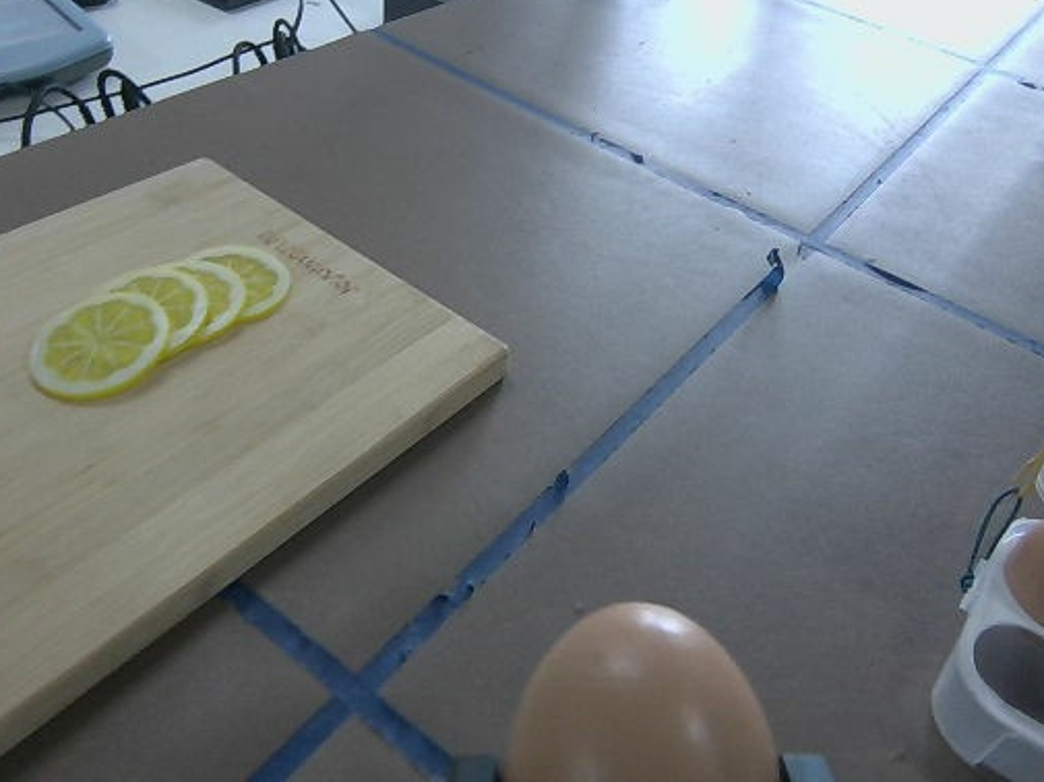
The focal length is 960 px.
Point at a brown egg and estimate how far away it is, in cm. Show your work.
Location: (637, 698)
Endpoints: (526, 692), (751, 692)
Span in the image = 751 - 526 = 225 px
Real span ≈ 3.6 cm
Depth = focal length · real span / span in the image = 960 · 3.6 / 225 = 15.4 cm
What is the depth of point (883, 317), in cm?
56.0
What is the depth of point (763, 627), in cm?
38.1
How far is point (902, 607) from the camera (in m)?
0.40
